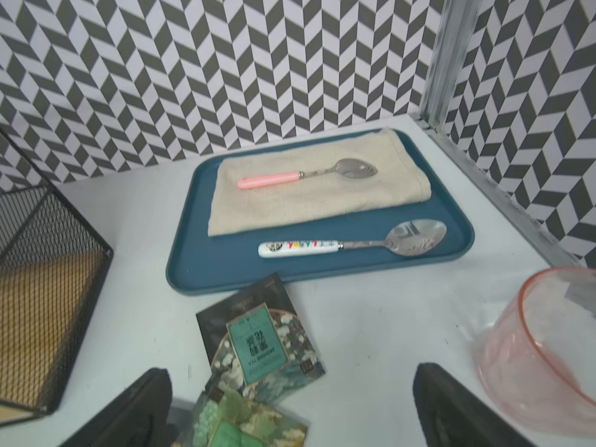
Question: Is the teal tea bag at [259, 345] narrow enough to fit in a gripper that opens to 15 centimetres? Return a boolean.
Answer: true

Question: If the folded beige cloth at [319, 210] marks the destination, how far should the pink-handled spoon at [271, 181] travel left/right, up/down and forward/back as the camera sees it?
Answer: right by 5.7 centimetres / down by 3.9 centimetres / back by 4.8 centimetres

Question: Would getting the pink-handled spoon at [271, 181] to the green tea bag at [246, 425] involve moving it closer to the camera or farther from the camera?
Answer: closer

